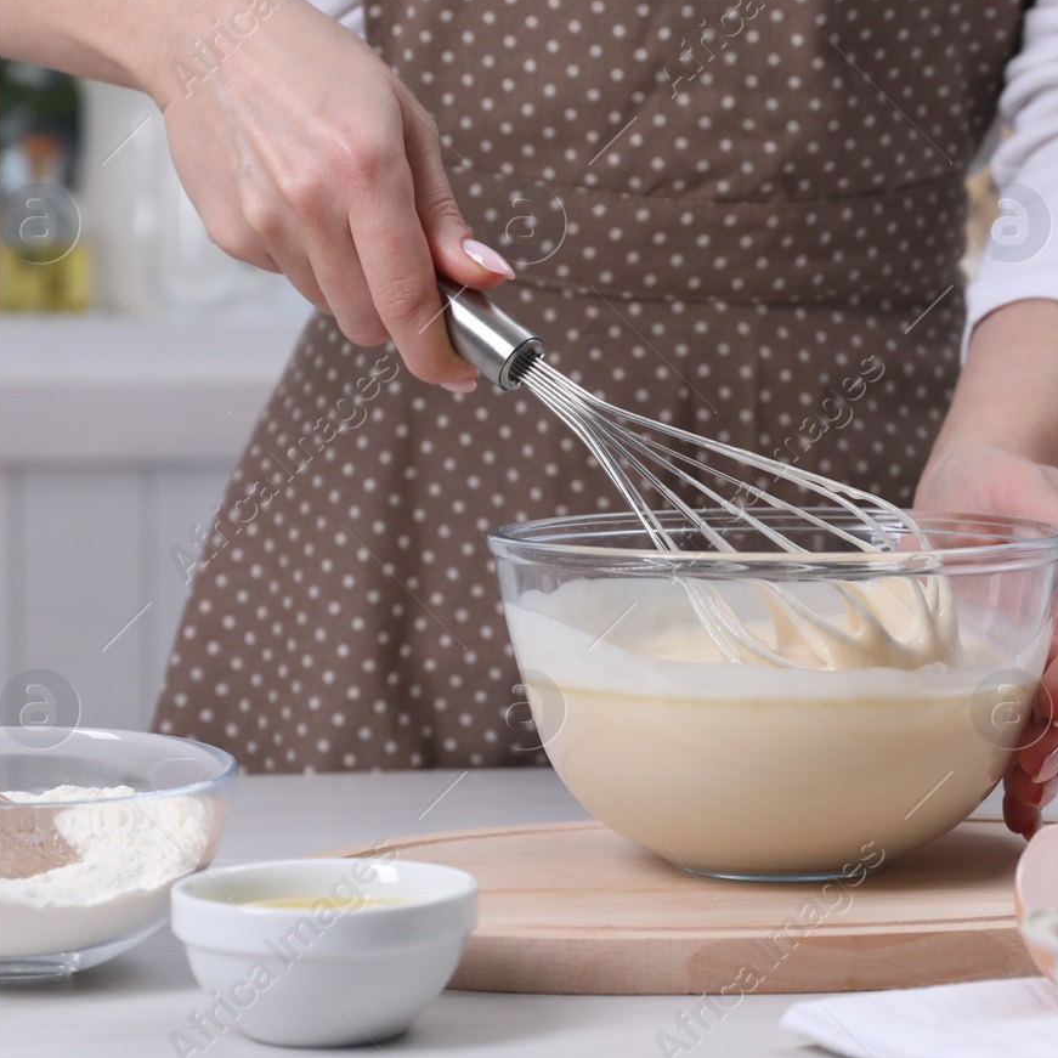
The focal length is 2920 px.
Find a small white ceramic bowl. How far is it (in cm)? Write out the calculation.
Location: (324, 945)
Edge pixels: (188, 952), (468, 933)
Span in the image = √((468 - 188)² + (952 - 933)²) = 281 px
Actual span ≈ 7.6 cm
Depth = focal length · actual span / span in the image = 2920 · 7.6 / 281 = 79.0 cm
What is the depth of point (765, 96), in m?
1.25
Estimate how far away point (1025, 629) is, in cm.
94.6
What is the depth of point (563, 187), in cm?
125.7
